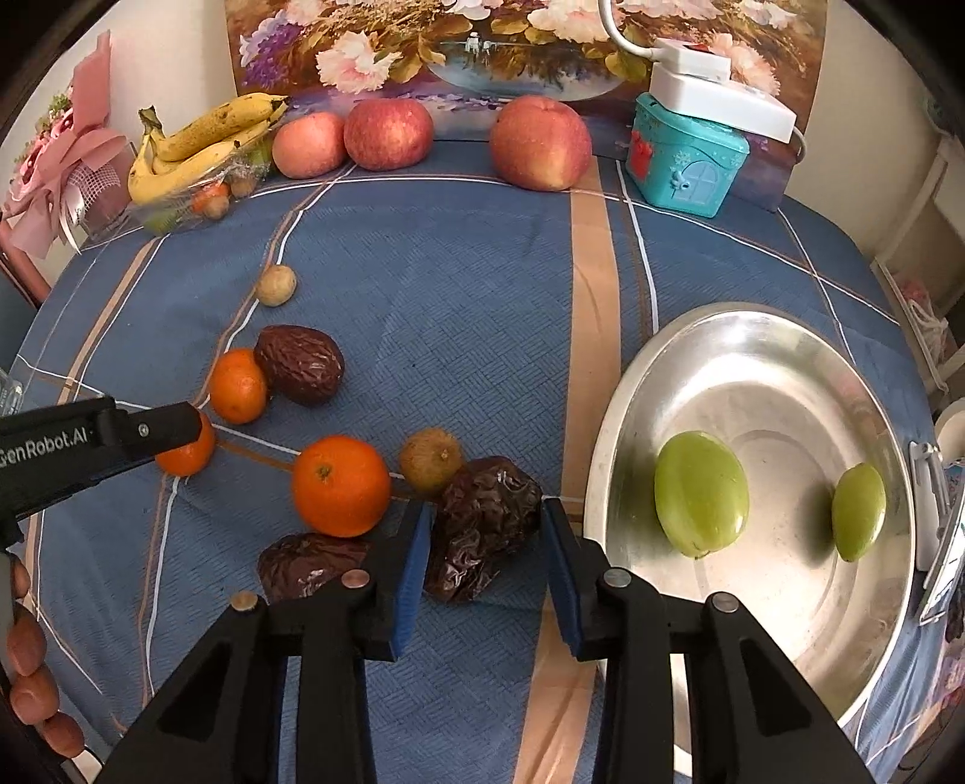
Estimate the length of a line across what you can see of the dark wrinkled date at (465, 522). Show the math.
Real span ≈ 3.0 cm
Endpoints: (440, 500), (506, 558)
Span in the image = √((506 − 440)² + (558 − 500)²) = 88 px
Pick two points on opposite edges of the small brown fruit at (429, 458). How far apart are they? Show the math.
Real span ≈ 2.4 cm
Endpoints: (410, 484), (449, 433)
Span in the image = √((449 − 410)² + (484 − 433)²) = 64 px
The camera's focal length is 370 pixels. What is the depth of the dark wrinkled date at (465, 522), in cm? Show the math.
Distance = focal length × real span ÷ span in the image = 370 × 3.0 ÷ 88 = 12.6 cm
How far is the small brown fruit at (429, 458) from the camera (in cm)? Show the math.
Distance = focal length × real span ÷ span in the image = 370 × 2.4 ÷ 64 = 13.9 cm
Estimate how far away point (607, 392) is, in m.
0.16
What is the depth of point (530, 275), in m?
0.19
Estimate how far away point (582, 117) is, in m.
0.24
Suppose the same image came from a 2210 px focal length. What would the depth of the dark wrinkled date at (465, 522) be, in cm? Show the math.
Distance = focal length × real span ÷ span in the image = 2210 × 3.0 ÷ 88 = 75.3 cm
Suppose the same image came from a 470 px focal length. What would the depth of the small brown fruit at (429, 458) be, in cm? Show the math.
Distance = focal length × real span ÷ span in the image = 470 × 2.4 ÷ 64 = 17.6 cm
